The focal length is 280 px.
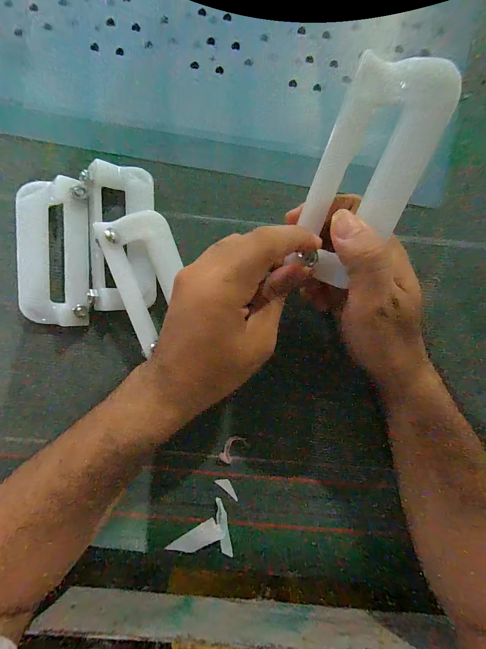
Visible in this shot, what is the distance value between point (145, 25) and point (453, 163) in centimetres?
30.1

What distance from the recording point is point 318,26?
0.233 m

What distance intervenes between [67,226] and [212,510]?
11.33 inches

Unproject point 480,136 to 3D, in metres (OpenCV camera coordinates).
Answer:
(0.215, -0.170, 0.250)

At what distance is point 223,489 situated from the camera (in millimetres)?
261

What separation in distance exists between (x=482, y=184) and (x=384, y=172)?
171 mm

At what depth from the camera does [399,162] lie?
0.160 metres

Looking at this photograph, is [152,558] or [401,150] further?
[152,558]

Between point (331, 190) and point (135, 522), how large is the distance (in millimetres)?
324

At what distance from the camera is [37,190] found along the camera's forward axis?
0.774 feet

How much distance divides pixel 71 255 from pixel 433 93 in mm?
272

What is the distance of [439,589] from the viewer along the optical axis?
9.58 inches

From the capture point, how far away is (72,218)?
0.772ft

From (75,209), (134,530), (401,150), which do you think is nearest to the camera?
(401,150)

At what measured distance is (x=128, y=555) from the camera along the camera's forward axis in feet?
0.838

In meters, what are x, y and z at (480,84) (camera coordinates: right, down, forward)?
(0.209, -0.211, 0.244)

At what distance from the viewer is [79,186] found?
0.230 metres

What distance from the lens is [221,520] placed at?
262 millimetres

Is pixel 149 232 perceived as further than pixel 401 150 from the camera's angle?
Yes

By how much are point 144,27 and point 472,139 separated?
0.306 metres

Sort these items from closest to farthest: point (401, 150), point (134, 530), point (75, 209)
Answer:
point (401, 150) < point (75, 209) < point (134, 530)

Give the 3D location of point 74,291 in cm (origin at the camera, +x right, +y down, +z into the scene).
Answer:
(-14.5, -2.9, 23.9)

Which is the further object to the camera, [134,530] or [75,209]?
[134,530]
